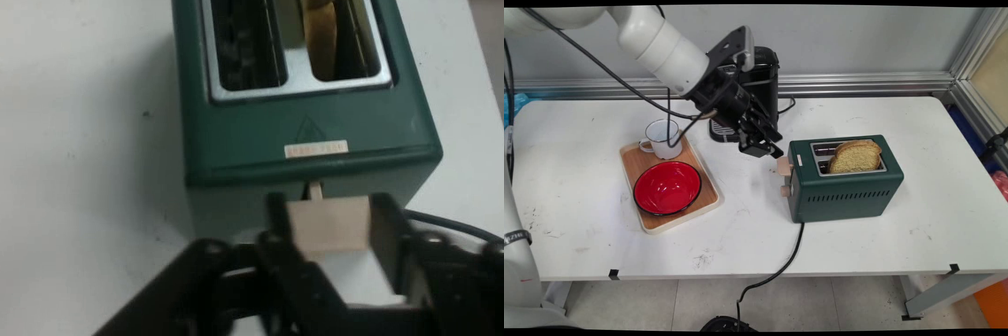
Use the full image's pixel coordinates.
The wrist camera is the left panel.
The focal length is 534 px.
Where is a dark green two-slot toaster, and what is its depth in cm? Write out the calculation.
Position in the image: (311, 150)
Edge pixels: (179, 76), (412, 58)
Apparent size = sqrt((412 - 179)^2 + (76 - 58)^2) = 234 px
Actual size: about 12.1 cm
Distance = focal length * actual size / apparent size = 534 * 12.1 / 234 = 27.6 cm
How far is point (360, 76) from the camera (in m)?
0.30
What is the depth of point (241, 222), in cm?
30.6
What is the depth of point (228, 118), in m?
0.26
